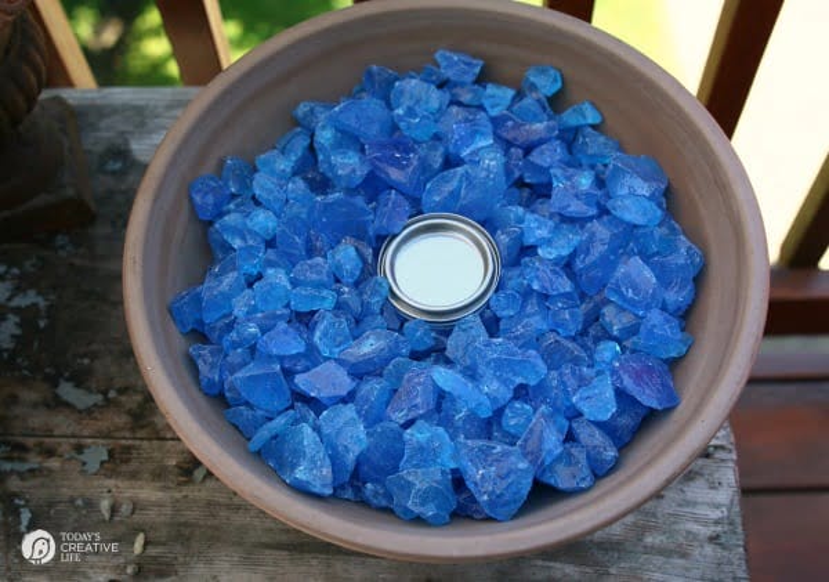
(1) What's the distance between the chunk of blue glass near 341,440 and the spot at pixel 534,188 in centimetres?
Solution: around 23.1 centimeters
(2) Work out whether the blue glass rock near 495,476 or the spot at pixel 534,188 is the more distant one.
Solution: the spot at pixel 534,188
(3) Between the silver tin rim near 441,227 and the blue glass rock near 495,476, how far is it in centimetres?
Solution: around 19.8 centimeters
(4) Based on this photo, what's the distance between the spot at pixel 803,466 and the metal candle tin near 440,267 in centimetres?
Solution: around 42.8 centimeters
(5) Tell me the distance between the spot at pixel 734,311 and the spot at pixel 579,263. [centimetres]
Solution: around 10.7 centimeters
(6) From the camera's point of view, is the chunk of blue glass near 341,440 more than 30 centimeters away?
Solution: yes
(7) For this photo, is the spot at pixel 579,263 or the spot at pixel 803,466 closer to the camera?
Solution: the spot at pixel 579,263
